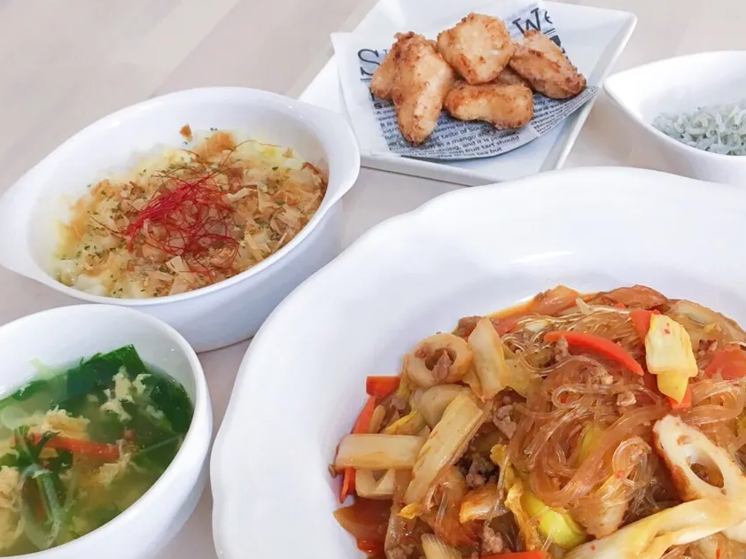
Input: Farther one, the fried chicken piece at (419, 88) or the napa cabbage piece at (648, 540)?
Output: It's the fried chicken piece.
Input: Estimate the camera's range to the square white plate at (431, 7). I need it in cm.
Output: 69.7 centimeters, roughly.
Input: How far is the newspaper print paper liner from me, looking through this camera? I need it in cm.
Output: Somewhere near 62.7 centimeters.
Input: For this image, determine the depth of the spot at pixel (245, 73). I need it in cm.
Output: It's roughly 70.3 centimeters from the lens.
